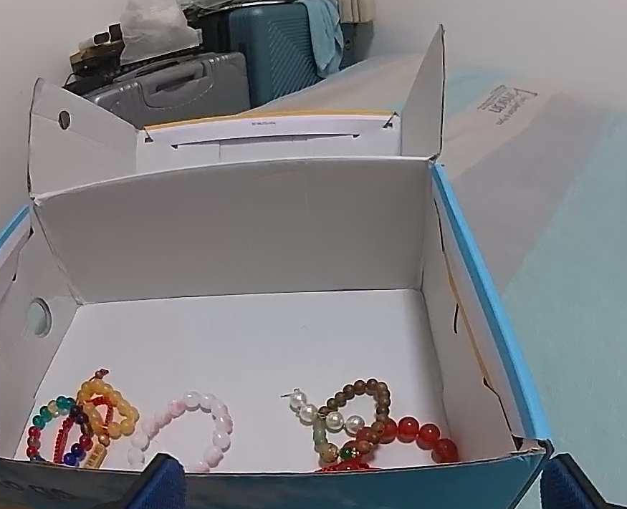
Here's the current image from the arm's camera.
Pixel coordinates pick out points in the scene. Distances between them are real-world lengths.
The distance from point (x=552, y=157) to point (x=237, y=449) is 70.7 cm.
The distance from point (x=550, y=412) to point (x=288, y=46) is 112.7 cm.
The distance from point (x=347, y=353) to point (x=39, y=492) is 22.7 cm.
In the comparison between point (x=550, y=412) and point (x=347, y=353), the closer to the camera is point (x=550, y=412).
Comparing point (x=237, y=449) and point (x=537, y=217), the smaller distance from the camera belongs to point (x=237, y=449).
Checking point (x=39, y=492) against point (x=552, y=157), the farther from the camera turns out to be point (x=552, y=157).
